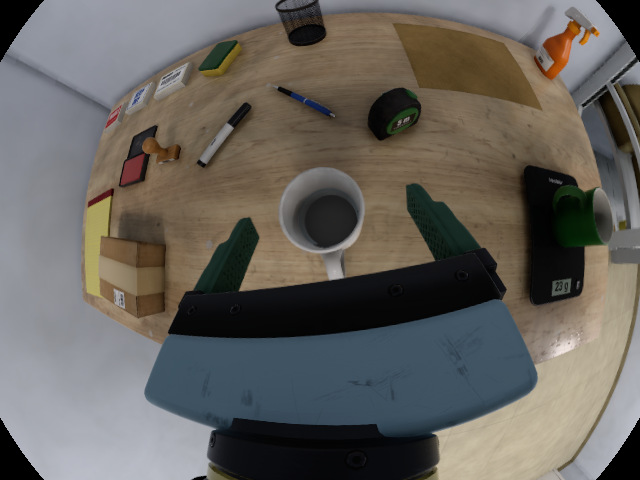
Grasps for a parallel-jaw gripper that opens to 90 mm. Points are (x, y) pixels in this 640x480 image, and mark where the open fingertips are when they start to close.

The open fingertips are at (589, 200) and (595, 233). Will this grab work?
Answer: No

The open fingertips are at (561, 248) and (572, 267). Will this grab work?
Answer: No

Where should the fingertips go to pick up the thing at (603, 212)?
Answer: [[583, 187], [595, 248]]

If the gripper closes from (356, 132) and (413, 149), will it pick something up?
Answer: No

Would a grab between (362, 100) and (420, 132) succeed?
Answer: Yes

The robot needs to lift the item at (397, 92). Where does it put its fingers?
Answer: [[368, 104], [421, 122]]

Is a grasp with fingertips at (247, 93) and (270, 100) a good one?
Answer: No

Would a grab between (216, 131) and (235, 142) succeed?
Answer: Yes

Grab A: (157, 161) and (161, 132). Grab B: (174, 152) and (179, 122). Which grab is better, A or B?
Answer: A

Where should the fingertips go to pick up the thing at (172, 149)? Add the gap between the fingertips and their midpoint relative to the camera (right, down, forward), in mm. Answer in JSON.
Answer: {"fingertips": [[153, 160], [158, 138]], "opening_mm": 49, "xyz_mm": [-312, -172, 312]}

